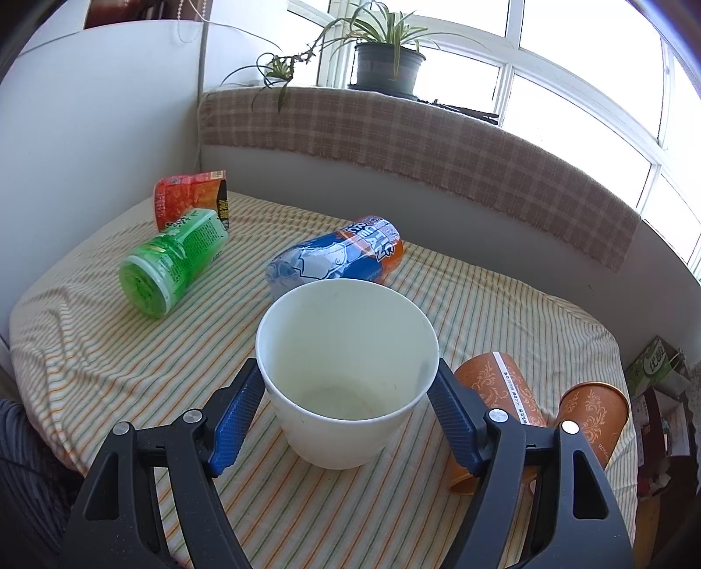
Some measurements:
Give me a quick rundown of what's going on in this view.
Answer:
A gripper with two black fingers and blue pads is around a white cup, above a surface covered in striped fabric. A green container, a red package, a blue and orange container and two brown patterned cups are scattered around it. Behind them are windows and a potted plant on a ledge.
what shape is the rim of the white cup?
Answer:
The rim is round.
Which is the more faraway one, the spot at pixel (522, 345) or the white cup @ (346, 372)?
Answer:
The spot at pixel (522, 345), it's more distant.
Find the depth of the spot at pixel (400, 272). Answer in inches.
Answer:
Roughly 11.8 inches from the viewpoint.
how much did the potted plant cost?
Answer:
Can't tell from the photo.
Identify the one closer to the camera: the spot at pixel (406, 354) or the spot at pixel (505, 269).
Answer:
The spot at pixel (406, 354) is closest.
